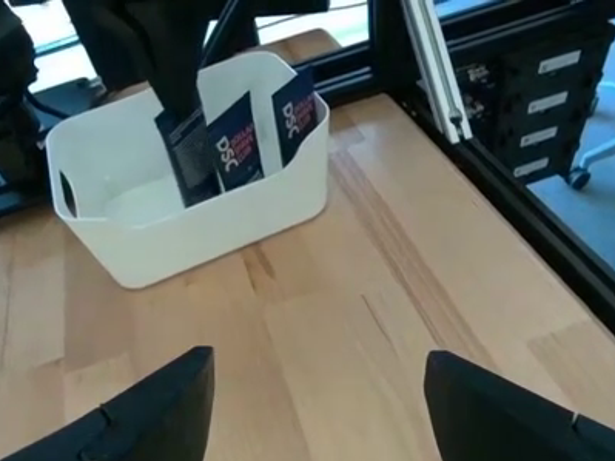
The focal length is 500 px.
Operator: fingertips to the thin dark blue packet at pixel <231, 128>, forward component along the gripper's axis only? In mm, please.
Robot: 242 mm
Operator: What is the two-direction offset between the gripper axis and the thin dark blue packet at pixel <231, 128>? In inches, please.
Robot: left: 1.5 in, up: 1.5 in
